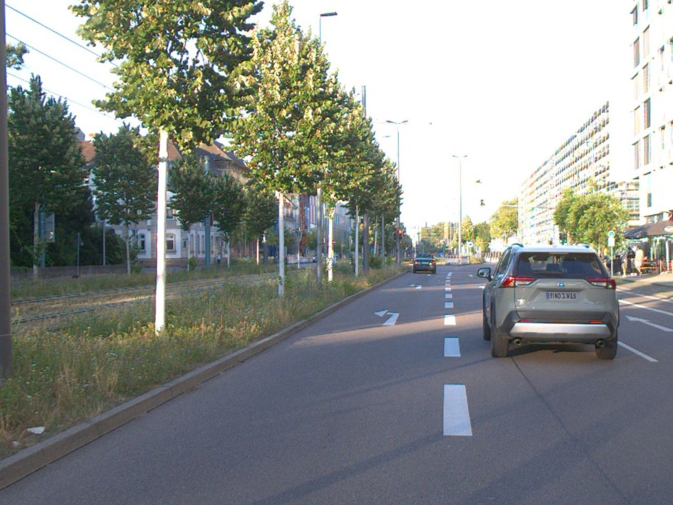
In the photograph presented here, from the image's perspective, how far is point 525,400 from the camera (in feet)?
30.4

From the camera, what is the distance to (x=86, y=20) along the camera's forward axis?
42.0ft

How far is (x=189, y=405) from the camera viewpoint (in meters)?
8.94

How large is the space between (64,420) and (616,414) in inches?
197

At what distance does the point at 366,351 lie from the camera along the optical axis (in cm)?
1387

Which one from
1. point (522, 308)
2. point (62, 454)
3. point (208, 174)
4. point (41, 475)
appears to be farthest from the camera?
point (208, 174)

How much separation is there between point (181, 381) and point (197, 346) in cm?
196

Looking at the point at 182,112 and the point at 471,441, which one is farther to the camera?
the point at 182,112

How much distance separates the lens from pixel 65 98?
34688 mm

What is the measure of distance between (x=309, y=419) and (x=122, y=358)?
3.68 meters

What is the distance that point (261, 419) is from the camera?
27.2ft

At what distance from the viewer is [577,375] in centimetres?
1109

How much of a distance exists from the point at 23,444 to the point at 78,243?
196 feet

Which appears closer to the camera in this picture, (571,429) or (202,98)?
(571,429)

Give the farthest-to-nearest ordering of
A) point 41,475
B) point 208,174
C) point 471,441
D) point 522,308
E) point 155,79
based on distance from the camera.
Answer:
1. point 208,174
2. point 155,79
3. point 522,308
4. point 471,441
5. point 41,475

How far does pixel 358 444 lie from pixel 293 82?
1659 centimetres

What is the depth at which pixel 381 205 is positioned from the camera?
173 feet

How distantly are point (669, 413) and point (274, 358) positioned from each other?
6.02 meters

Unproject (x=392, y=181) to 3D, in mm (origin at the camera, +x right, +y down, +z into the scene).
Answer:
(3351, -3976, 53010)

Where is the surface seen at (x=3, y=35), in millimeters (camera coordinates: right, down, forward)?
(-3040, -1888, 8439)

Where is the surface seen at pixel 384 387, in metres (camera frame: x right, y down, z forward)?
(0.55, 1.45, 10.10)

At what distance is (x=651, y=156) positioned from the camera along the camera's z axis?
254ft

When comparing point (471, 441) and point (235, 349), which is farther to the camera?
point (235, 349)
